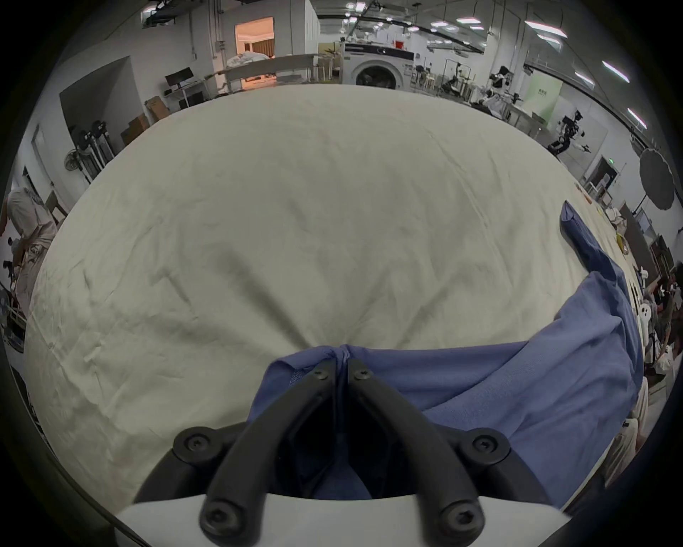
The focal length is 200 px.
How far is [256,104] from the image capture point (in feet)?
1.154
